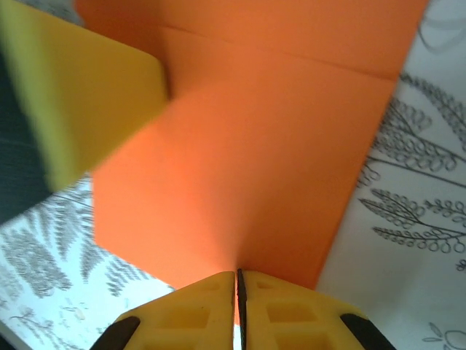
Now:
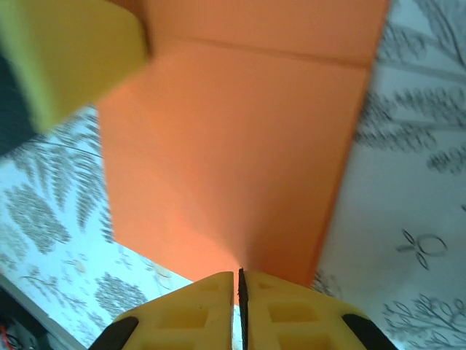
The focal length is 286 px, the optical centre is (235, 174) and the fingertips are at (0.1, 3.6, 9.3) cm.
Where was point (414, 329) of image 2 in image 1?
out of view
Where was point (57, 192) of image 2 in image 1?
[60, 241]
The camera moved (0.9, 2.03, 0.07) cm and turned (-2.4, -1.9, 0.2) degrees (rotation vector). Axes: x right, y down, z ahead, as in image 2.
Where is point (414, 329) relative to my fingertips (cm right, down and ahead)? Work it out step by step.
Match in image 1: out of view, so can't triangulate
Estimated depth ≈ 7.8 cm
Right of the camera = (x - centre x) · depth / focal length = (414 - 235) · 7.8 / 286 = 4.9 cm
Down from the camera = (y - centre y) · depth / focal length = (329 - 174) · 7.8 / 286 = 4.2 cm
Offset = (right, down, depth) - fingertips = (4.9, 4.2, 7.8) - (0.1, 3.6, 9.3) = (4.8, 0.6, -1.5) cm
Would closing now pinch that exact spot? maybe
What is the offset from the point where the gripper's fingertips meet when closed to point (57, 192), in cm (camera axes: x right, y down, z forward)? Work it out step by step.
Match in image 1: (60, 241)
Lens distortion: small
Corrected for the turn = (60, 241) rotated by (2.4, 1.9, -0.2) degrees = (74, 228)
Parallax in y = 228 - 192 = 36 px
Pixels from centre = 228 - 174 = 54 px
Depth = (focal length · move down - pixels from centre · move ahead) / parallax = (286 · 2.03 - 54 · 0.07) / 36 = (580.58 - 3.78) / 36 = 576.8 / 36 = 16.0 cm
Right of the camera = (x - centre x) · depth / focal length = (57 - 235) · 16.0 / 286 = -10.0 cm
Down from the camera = (y - centre y) · depth / focal length = (192 - 174) · 16.0 / 286 = 1.0 cm
Offset = (right, down, depth) - fingertips = (-10.0, 1.0, 16.0) - (0.1, 3.6, 9.3) = (-10.1, -2.6, 6.7) cm
Would closing now pinch that exact spot? no
